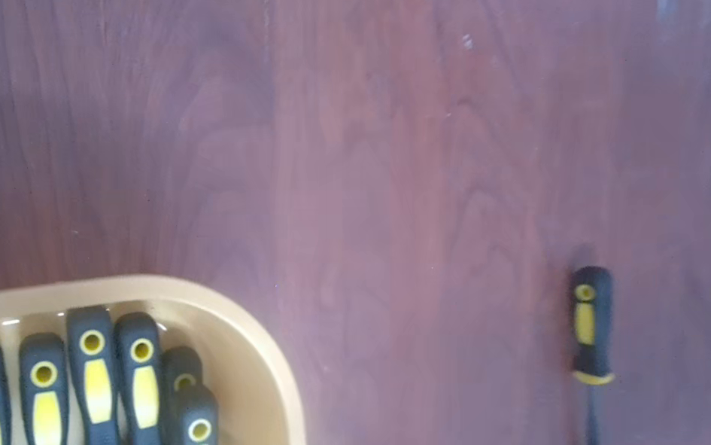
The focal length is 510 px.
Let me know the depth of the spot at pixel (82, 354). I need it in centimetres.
15.5cm
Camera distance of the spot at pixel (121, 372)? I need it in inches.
6.5in
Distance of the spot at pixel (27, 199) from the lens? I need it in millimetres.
158mm
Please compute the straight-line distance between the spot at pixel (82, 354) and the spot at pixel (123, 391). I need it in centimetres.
2.1cm
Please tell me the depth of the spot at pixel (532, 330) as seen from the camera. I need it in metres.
0.299m
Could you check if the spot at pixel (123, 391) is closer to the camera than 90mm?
No
